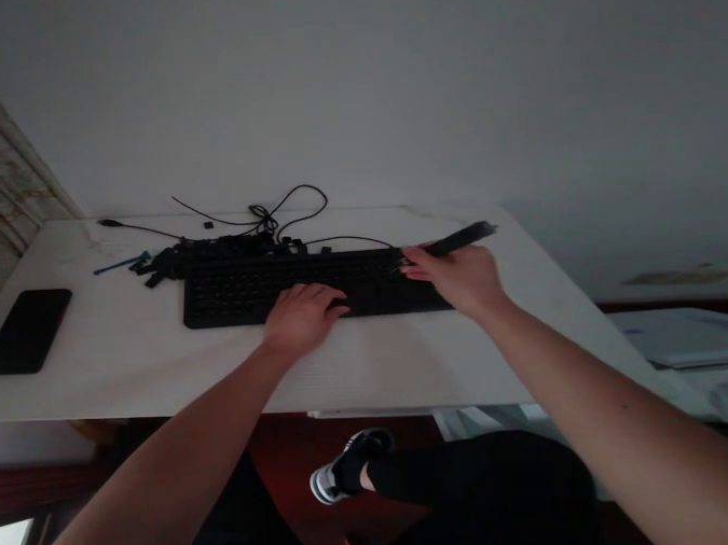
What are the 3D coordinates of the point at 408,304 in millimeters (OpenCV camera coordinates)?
(54, 58, 516)

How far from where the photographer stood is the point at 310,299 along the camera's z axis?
0.43 m

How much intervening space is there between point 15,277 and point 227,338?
37.3cm

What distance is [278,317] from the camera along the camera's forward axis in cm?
41.7

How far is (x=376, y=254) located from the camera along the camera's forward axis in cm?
57.9

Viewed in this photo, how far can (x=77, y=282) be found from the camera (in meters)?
0.41

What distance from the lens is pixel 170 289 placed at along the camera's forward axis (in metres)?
0.46

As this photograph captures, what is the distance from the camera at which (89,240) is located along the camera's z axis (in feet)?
1.51

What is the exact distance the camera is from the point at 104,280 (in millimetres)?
433

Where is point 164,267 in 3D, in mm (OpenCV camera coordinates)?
(-312, -9, 471)

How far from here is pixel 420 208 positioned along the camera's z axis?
664 mm

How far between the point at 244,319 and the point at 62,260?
1.111 ft

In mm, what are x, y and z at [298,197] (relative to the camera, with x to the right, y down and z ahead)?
(-117, -181, 599)

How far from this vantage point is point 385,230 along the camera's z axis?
617 mm
